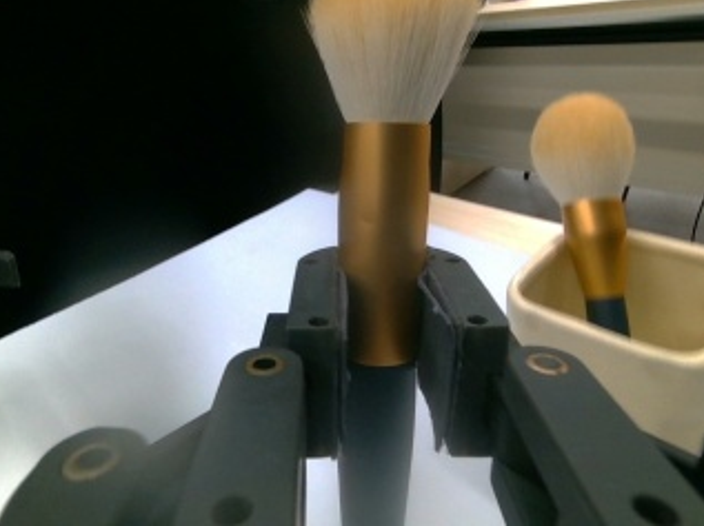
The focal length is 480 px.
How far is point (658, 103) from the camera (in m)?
1.22
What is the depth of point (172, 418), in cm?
33.1
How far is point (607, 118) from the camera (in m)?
0.21
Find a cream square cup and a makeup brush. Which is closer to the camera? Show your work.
Cream square cup: pixel (665, 369), depth ≈ 16.6 cm
Makeup brush: pixel (585, 136), depth ≈ 21.1 cm
Compare the depths: 16.6 < 21.1
Closer to the camera: cream square cup
